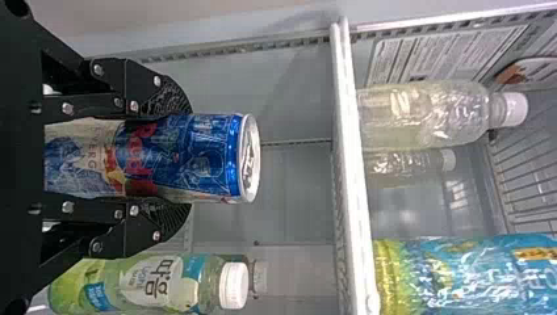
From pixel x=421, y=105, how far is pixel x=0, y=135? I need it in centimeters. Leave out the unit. 25.2
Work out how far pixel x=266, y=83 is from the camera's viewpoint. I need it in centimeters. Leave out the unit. 36.0
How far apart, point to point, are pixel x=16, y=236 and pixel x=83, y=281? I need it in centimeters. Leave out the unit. 22.4
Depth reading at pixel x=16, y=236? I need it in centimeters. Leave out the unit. 8.0
